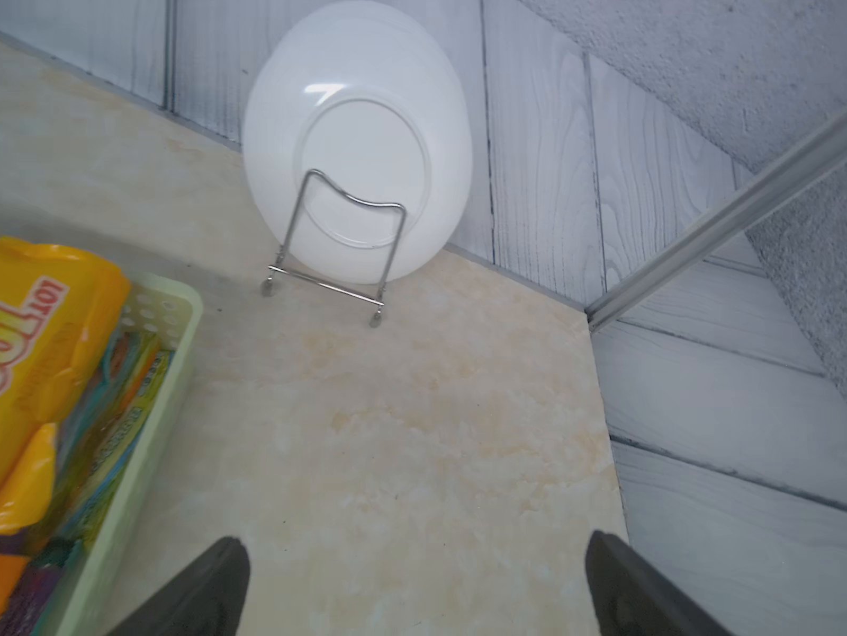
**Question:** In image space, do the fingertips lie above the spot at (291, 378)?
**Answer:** Nope.

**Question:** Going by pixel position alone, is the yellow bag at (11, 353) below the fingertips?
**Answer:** Nope.

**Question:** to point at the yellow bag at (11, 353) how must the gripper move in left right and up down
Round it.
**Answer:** Slide 19 cm to the left and 1 cm up.

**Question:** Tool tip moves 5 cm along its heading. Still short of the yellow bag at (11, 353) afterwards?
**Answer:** yep

